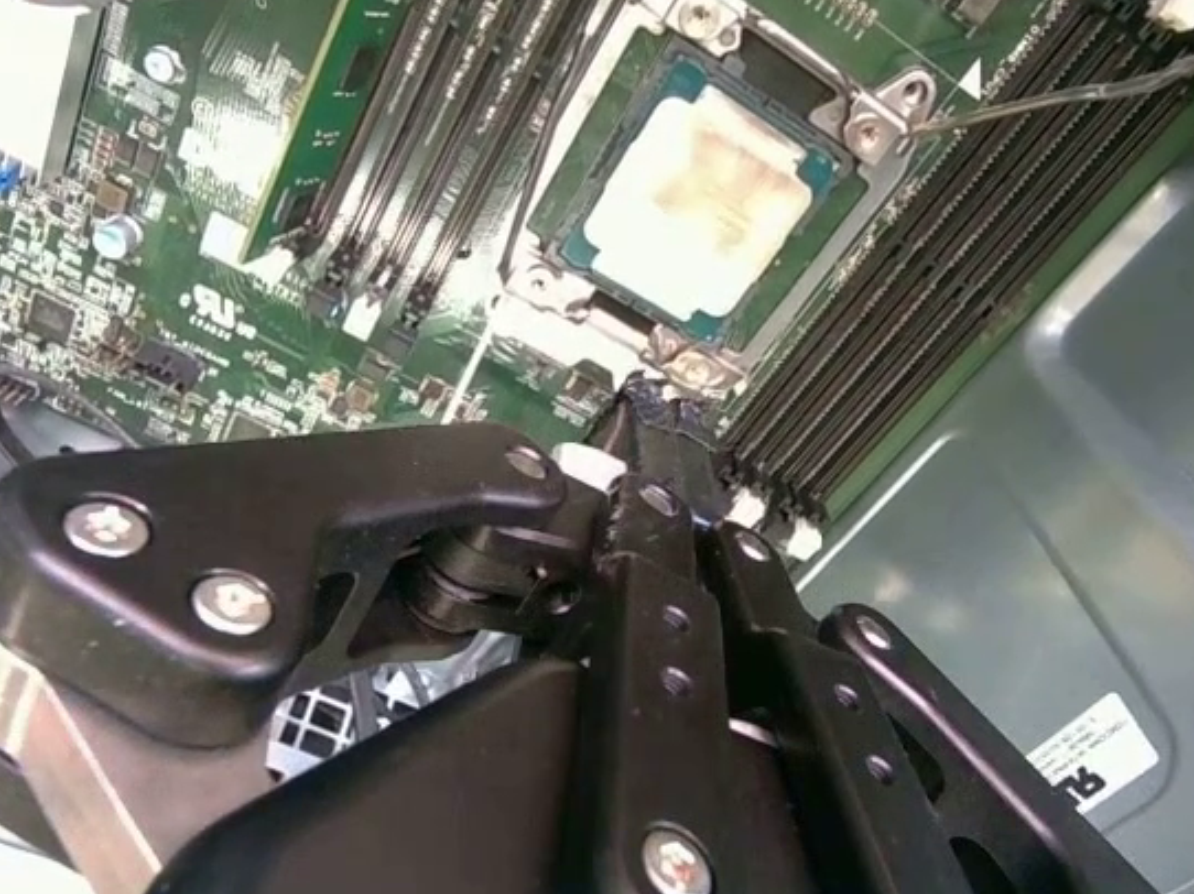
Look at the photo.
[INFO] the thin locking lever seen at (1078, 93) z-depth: 19.3 cm
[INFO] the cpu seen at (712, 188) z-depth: 20.2 cm
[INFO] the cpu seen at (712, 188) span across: 4.3 cm
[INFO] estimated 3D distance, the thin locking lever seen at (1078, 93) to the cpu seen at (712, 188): 8.3 cm
